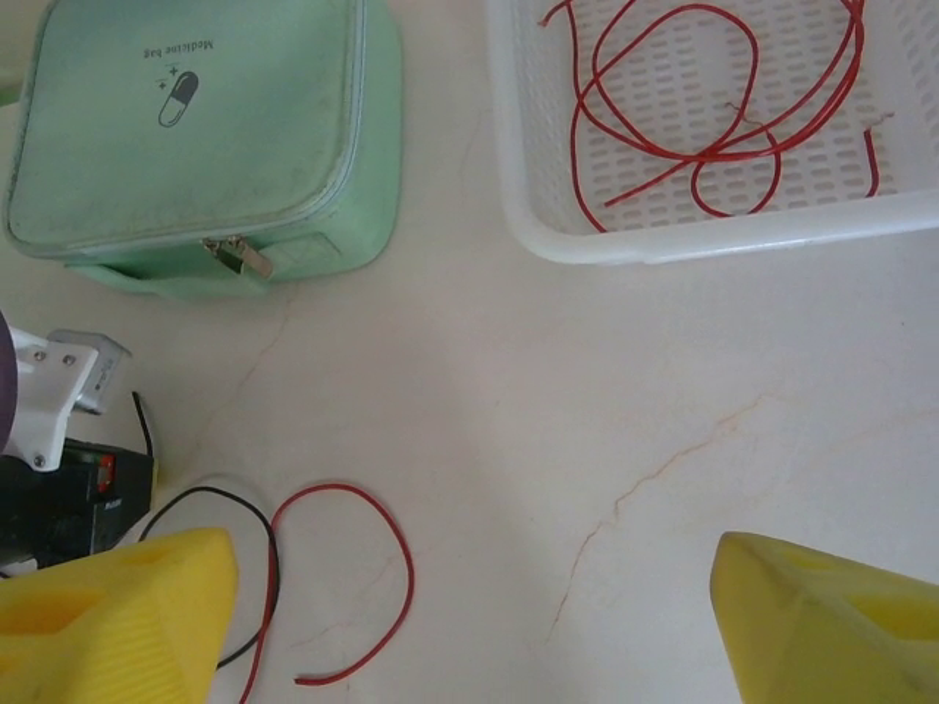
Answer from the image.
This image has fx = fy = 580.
(1) Is the fingertip distance to the white basket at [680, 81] shorter than 16 cm? Yes or no?
Solution: no
(2) Is the fingertip distance to the mint-green zip case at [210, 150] shorter than 80 cm? Yes or no?
Solution: yes
